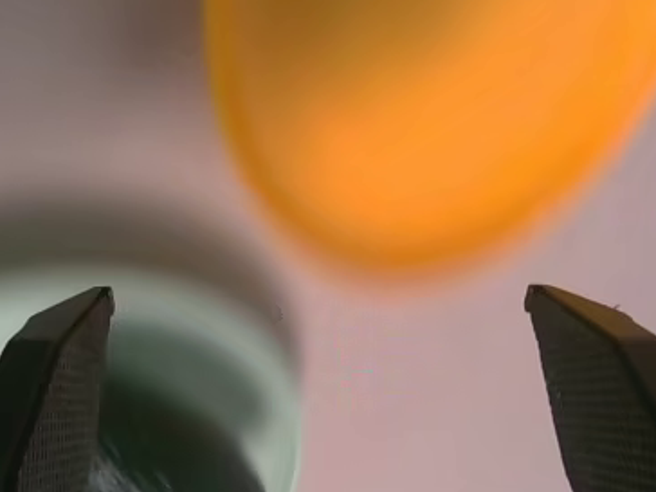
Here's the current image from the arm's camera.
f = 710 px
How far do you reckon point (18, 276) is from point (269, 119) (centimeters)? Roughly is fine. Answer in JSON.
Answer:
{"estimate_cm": 7}
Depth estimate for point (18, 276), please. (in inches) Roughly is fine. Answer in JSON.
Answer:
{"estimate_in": 7}
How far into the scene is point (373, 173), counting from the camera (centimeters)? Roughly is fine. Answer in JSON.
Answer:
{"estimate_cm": 21}
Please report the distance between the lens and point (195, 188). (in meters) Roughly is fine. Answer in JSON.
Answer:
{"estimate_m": 0.19}
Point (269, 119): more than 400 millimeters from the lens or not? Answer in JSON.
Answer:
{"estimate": false}
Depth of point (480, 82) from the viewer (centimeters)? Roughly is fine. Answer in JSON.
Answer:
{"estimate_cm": 22}
